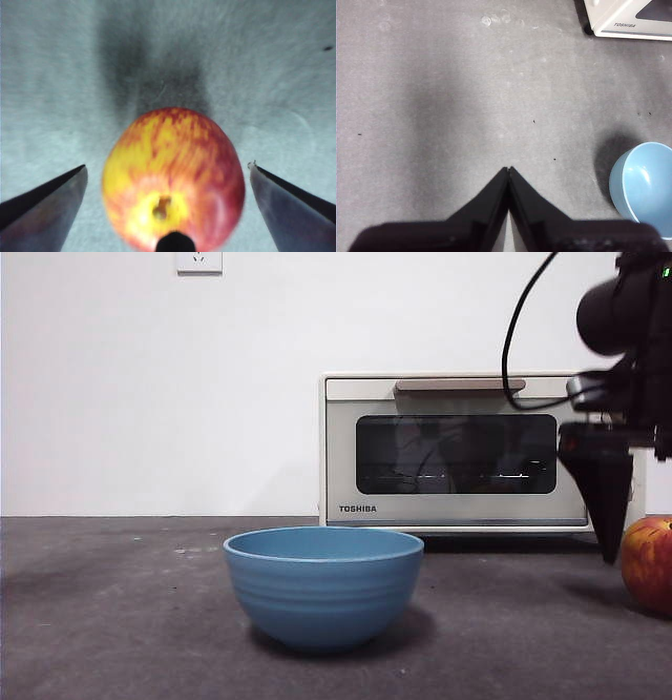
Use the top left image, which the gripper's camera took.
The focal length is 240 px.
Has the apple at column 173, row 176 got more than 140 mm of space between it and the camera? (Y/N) N.
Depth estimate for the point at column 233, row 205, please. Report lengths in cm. About 9.9 cm.
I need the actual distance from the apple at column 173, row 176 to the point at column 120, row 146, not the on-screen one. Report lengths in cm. About 3.1 cm.
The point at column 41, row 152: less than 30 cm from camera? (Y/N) Y.
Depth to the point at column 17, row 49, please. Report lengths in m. About 0.150 m.
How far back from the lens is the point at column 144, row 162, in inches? About 3.8 in.
